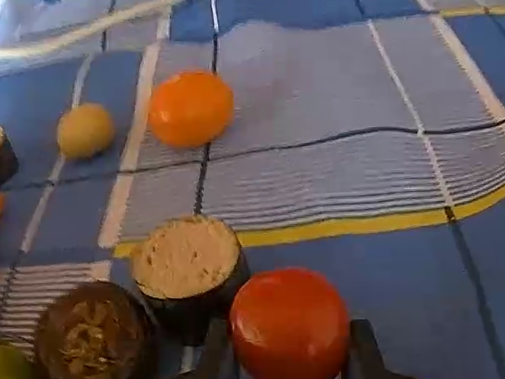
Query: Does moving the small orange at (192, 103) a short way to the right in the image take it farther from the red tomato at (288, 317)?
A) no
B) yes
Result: A)
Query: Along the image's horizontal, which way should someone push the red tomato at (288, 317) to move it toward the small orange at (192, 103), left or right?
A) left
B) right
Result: A)
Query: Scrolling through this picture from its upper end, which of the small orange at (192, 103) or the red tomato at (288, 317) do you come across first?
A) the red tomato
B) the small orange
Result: B)
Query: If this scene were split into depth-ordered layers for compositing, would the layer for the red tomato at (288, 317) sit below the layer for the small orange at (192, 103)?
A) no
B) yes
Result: A)
